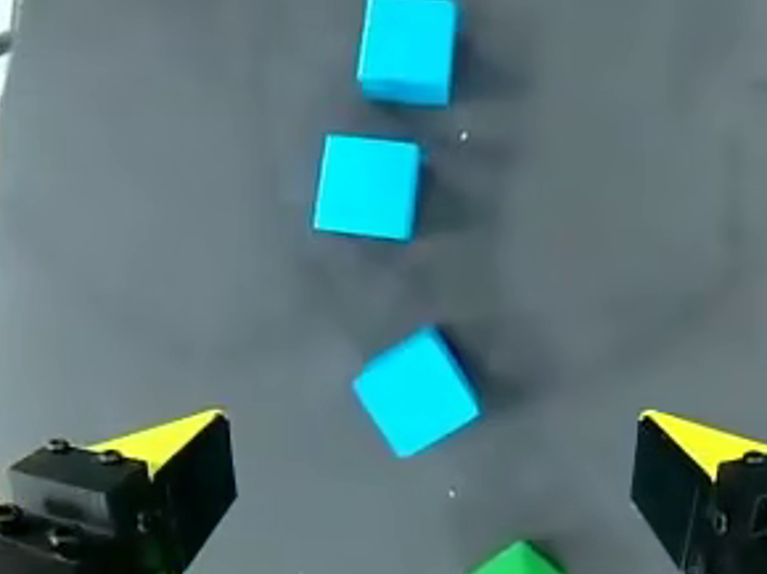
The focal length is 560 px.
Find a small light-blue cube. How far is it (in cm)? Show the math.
Location: (368, 175)
Opposite edges: (318, 180), (417, 193)
Size in pixels = sqrt((417 - 318)^2 + (193 - 180)^2) = 100 px
True size ≈ 3.1 cm
Depth = focal length * true size / size in pixels = 560 * 3.1 / 100 = 17.4 cm
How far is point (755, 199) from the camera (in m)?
0.203
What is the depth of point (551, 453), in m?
0.197
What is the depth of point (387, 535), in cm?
19.4
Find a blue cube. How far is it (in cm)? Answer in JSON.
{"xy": [416, 395], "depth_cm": 16.6}
